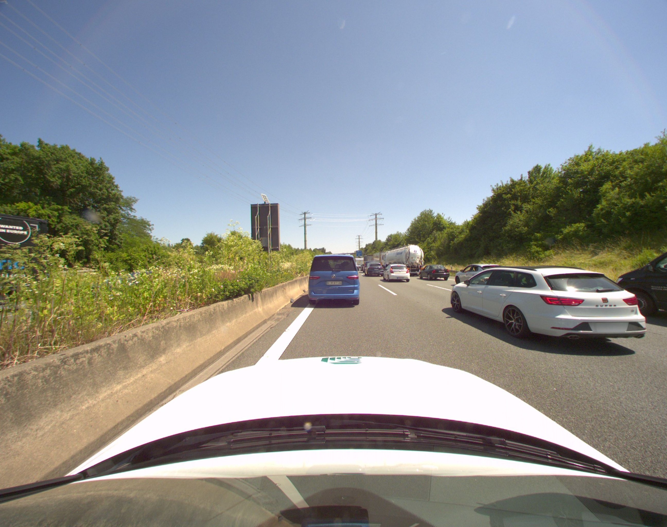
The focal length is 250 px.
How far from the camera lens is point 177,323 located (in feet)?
11.7

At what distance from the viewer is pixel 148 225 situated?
59412mm

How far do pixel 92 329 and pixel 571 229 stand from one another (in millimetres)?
31405

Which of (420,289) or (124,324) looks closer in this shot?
(124,324)

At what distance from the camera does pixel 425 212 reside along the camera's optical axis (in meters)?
69.5

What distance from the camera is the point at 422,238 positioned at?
65.2m

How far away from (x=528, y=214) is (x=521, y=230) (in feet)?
7.81

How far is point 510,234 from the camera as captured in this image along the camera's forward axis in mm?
30794

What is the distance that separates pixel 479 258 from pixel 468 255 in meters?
2.86

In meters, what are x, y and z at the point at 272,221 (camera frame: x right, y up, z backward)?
(-2.92, 1.80, -11.16)

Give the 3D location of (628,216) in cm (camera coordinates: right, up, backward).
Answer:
(2159, 334, -1859)

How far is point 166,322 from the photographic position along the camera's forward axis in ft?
11.0

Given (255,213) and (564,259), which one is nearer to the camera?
(255,213)

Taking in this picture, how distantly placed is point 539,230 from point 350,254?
94.3 feet

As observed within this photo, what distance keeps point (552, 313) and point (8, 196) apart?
6374cm

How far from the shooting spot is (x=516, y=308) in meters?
5.03

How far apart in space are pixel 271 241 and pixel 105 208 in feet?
164

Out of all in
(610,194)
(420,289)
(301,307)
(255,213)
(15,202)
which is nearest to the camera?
(301,307)

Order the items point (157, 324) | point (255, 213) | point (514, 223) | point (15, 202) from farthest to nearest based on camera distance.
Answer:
point (15, 202) → point (514, 223) → point (255, 213) → point (157, 324)

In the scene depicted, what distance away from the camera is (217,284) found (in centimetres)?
546

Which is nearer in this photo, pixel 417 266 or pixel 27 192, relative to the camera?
pixel 417 266

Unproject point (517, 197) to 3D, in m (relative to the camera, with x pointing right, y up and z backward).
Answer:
(23.28, 8.24, -32.34)

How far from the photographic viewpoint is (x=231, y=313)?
5210mm
